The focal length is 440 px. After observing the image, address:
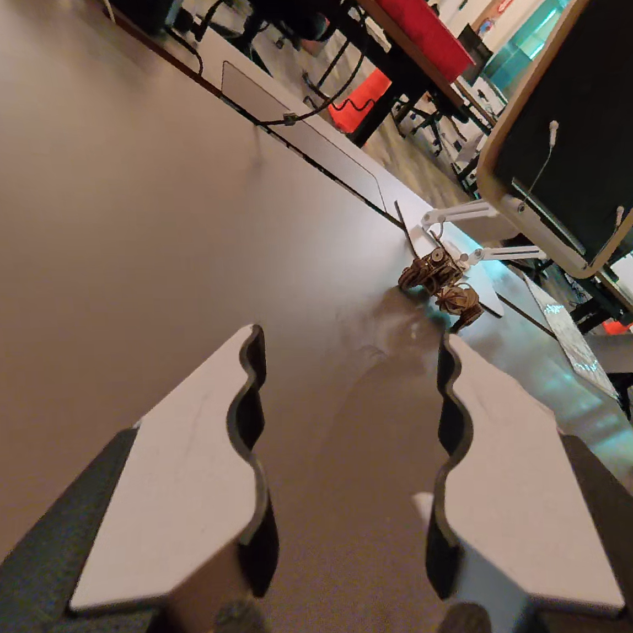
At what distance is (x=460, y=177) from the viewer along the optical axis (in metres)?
5.01

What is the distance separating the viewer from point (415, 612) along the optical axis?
24.5cm

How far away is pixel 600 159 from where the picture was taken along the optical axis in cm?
57.3

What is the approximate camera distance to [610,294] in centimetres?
272.9

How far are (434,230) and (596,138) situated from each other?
0.852 ft

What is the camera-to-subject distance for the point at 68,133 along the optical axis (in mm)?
334

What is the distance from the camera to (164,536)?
69mm

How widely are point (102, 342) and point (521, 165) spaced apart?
0.49m

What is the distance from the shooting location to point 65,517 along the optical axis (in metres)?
0.07

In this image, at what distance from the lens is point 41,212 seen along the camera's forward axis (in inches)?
10.86

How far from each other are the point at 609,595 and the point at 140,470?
8.0 cm

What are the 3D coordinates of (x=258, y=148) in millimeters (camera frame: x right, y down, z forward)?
(-56, -173, 512)

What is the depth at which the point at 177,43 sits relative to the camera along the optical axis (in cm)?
54.4

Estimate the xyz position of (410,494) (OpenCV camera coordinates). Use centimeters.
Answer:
(7.2, 13.3, 31.0)

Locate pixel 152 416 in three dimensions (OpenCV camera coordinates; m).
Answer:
(-0.035, 0.022, 0.098)
